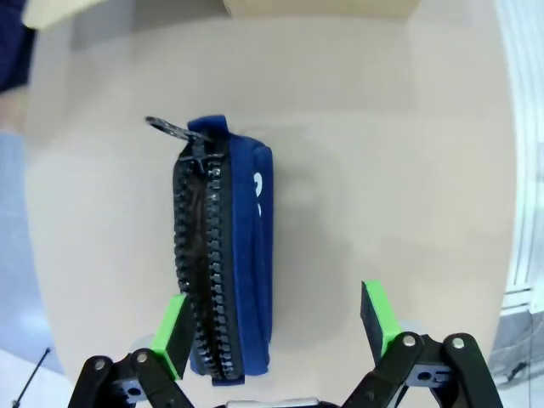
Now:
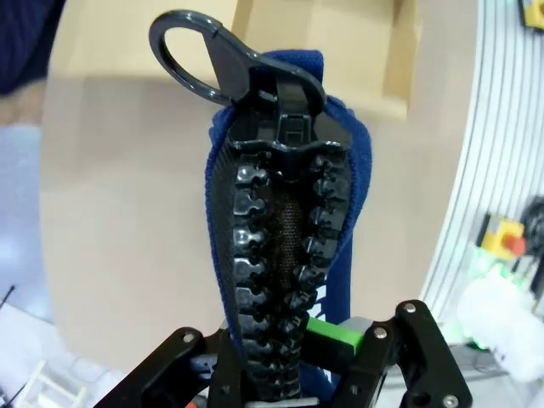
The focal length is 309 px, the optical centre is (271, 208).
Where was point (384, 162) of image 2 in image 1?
[424, 64]
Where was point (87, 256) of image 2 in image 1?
[82, 258]
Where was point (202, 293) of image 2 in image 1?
hidden
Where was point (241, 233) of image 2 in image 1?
moved
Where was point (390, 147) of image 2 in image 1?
[424, 46]
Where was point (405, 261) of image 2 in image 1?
[485, 186]
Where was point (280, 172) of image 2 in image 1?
moved
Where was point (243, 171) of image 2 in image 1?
moved
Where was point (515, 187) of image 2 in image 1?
out of view
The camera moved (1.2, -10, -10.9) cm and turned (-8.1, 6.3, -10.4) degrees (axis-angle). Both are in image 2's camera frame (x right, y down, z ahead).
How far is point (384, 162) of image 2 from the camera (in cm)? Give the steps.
In image 1: (424, 64)
Lens distortion: too large to triangulate
Estimated depth ≈ 37.1 cm
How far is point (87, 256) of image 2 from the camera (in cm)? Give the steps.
In image 1: (82, 258)
Lens distortion: too large to triangulate
Estimated depth ≈ 40.0 cm
